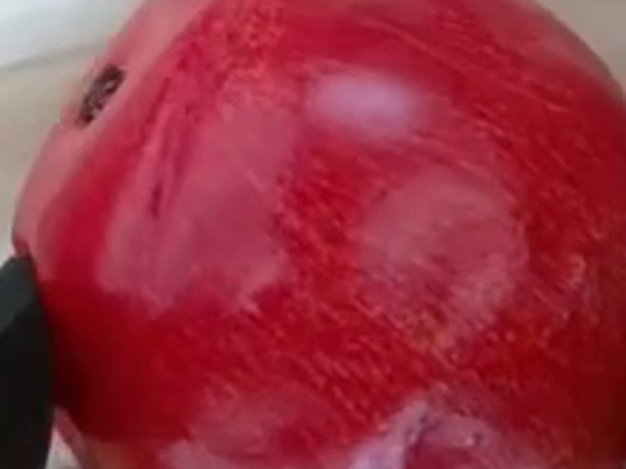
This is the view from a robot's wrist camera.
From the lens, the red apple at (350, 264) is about 8.5 cm away.
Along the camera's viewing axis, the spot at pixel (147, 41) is 9.4 cm out.
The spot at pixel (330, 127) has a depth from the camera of 8.5 cm.
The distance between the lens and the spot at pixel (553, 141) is 8.7 cm.
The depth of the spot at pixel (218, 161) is 8.6 cm.
